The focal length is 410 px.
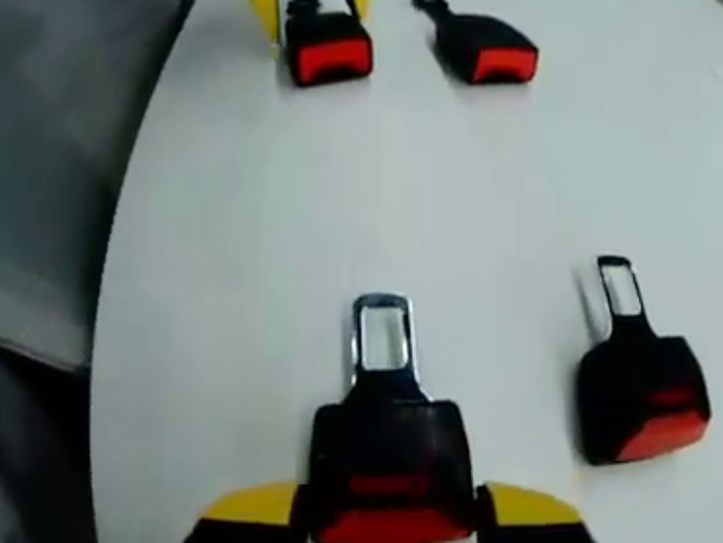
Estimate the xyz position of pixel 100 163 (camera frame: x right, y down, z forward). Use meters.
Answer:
(-0.167, -0.073, 0.221)

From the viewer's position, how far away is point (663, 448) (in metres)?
0.11

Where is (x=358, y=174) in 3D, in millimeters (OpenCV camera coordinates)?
(-2, -47, 199)

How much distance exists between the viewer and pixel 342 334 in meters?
0.16

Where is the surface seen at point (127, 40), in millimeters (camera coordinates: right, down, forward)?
(-192, -196, 263)

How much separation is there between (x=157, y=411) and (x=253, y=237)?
0.09m

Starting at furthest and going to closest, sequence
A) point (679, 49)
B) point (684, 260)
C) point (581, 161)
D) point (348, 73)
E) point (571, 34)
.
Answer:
point (679, 49)
point (571, 34)
point (348, 73)
point (581, 161)
point (684, 260)

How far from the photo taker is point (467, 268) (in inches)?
6.74

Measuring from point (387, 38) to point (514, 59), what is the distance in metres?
0.10

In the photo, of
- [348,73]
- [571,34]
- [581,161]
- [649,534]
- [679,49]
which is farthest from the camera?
[679,49]

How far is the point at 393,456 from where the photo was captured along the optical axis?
10.8 centimetres

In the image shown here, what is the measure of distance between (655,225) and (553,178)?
2.59 inches

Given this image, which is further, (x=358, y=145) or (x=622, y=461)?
(x=358, y=145)

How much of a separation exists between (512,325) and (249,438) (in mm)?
111

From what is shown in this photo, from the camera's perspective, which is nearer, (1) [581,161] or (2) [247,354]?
(2) [247,354]

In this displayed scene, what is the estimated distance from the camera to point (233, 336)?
0.513 ft

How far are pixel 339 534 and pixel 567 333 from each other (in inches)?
4.68

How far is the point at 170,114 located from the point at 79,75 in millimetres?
78

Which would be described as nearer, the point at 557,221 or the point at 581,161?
the point at 557,221

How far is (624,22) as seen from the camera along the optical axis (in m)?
0.35

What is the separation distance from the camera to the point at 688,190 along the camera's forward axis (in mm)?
203

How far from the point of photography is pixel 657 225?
0.19 metres

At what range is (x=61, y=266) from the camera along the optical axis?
0.553 feet
